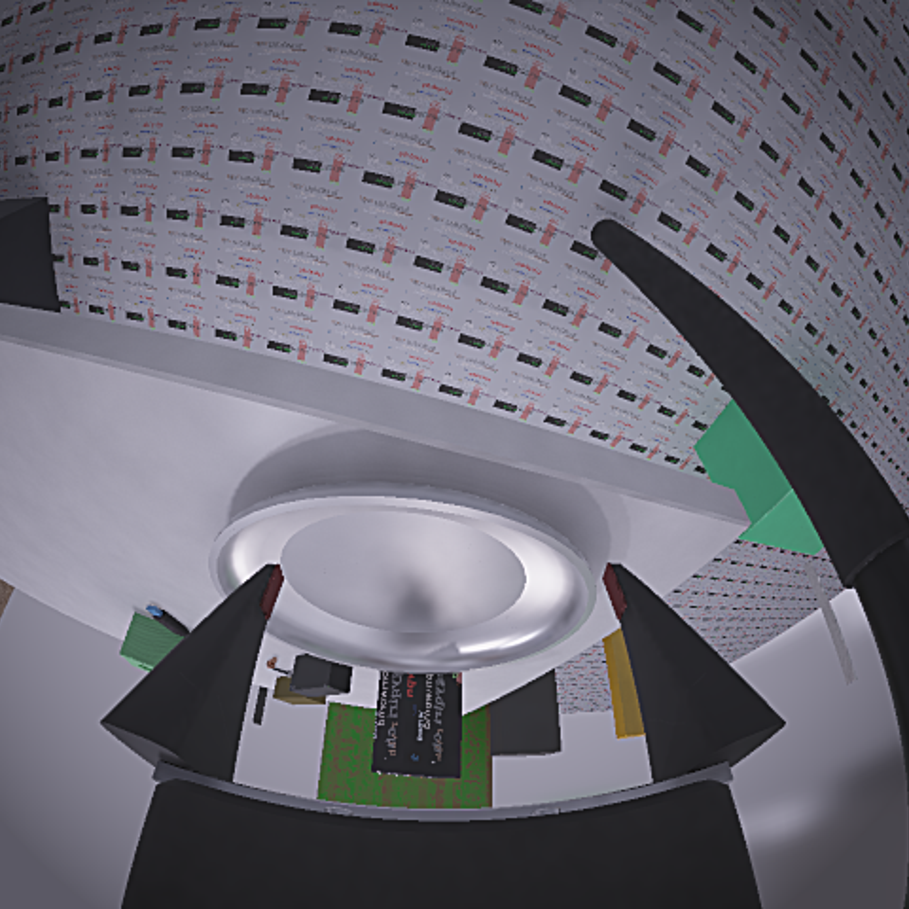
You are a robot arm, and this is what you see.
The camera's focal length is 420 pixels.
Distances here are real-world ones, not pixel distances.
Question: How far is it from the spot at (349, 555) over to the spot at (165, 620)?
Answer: 242 mm.

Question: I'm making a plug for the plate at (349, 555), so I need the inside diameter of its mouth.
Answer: 203 mm.

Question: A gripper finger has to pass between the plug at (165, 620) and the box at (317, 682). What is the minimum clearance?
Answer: 110 mm.

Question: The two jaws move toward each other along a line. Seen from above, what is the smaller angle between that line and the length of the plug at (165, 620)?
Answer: 81°.

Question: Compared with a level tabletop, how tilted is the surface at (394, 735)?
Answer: 90°.

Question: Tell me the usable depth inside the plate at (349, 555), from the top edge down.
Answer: 21 mm.

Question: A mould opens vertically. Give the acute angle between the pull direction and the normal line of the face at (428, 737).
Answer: 90°.

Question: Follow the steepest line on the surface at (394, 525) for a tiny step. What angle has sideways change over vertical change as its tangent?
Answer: 90°.

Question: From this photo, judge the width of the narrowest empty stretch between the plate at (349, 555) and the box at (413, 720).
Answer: 7 mm.

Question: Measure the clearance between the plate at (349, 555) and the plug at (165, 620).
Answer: 141 mm.

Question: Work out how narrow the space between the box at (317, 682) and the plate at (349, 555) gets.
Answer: 33 mm.

